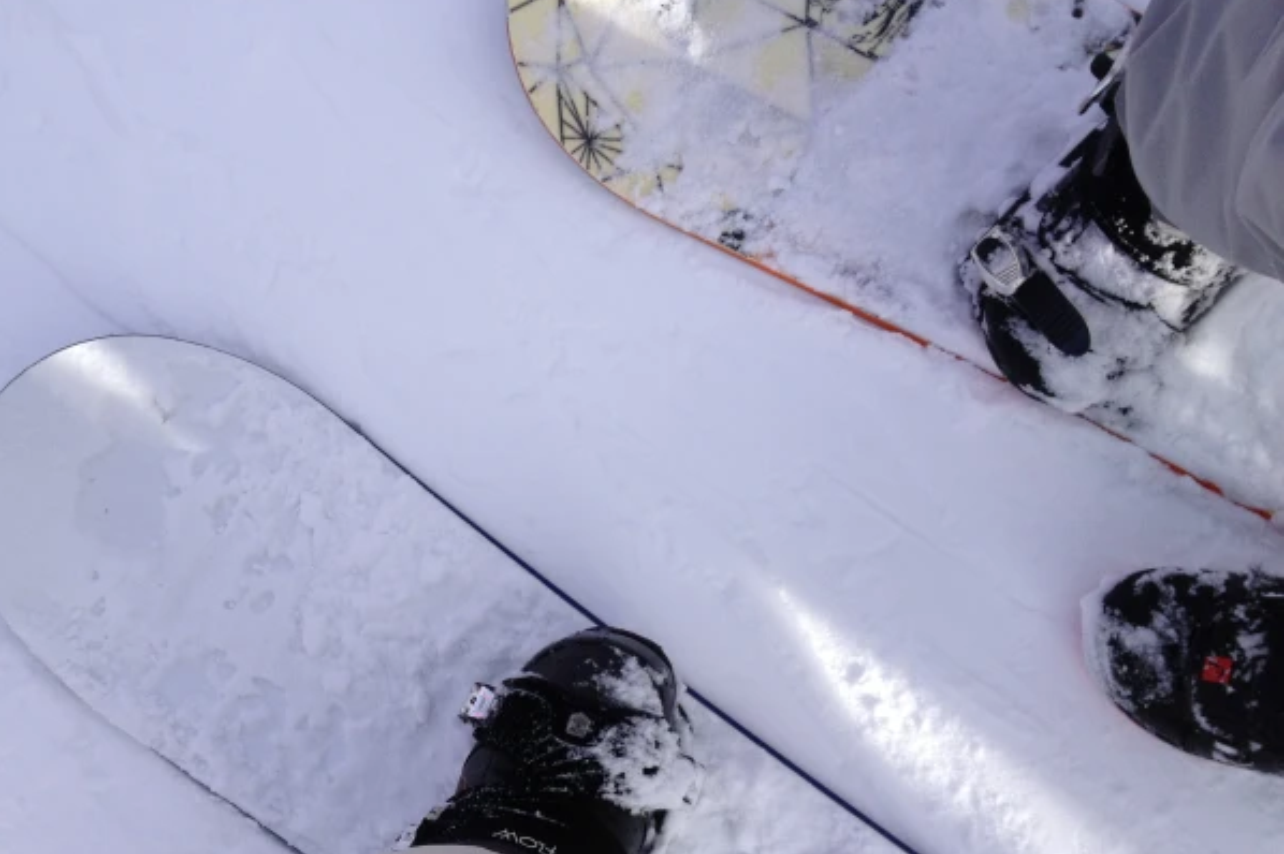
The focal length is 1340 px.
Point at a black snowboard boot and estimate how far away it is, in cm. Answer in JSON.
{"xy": [1087, 271], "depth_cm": 86.1}
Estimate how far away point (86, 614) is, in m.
1.009
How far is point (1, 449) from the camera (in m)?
1.026
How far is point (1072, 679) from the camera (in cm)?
92.6
